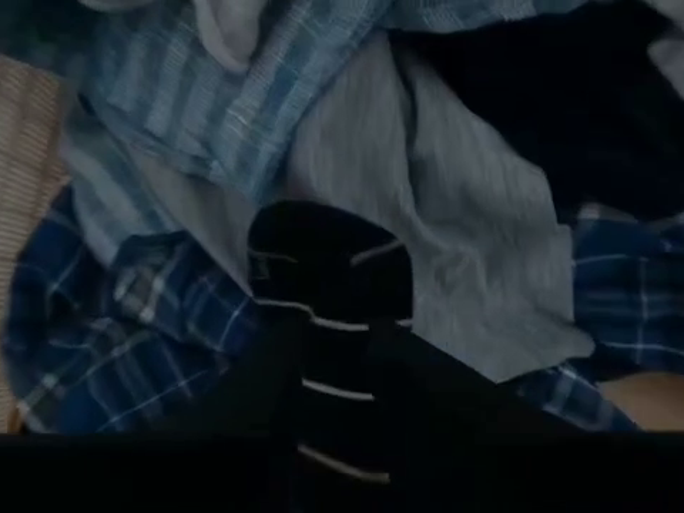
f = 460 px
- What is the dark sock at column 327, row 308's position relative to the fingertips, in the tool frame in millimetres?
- left: 2 mm, up: 4 mm, forward: 10 mm
